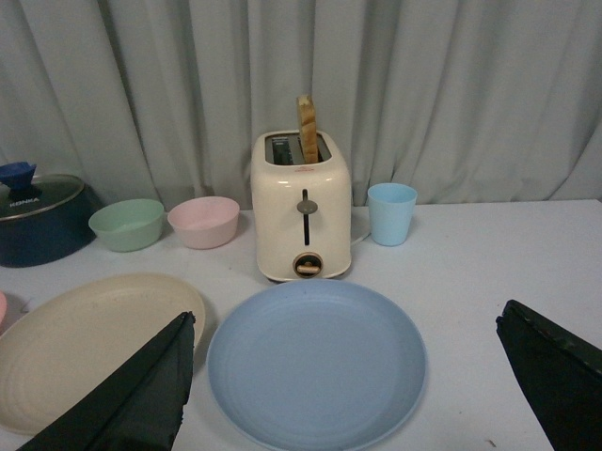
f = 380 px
Question: Suppose the beige plate seen at x=78, y=337 gets bumped rightward in the photo. Does that move it toward the centre?
Answer: Yes.

Question: Say the beige plate seen at x=78, y=337 is blown rightward. Does it drift toward the edge or the middle of the image?
Answer: The middle.

